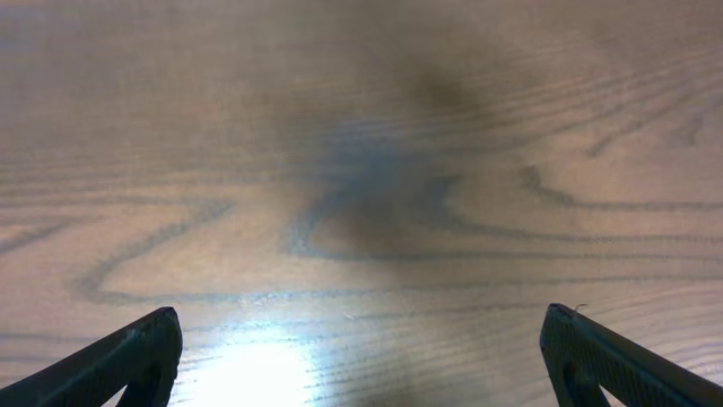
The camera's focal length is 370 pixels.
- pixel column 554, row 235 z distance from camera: 25 centimetres
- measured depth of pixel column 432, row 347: 24 centimetres
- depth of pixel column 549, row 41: 28 centimetres
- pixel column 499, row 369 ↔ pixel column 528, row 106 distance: 19 centimetres
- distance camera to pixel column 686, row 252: 25 centimetres
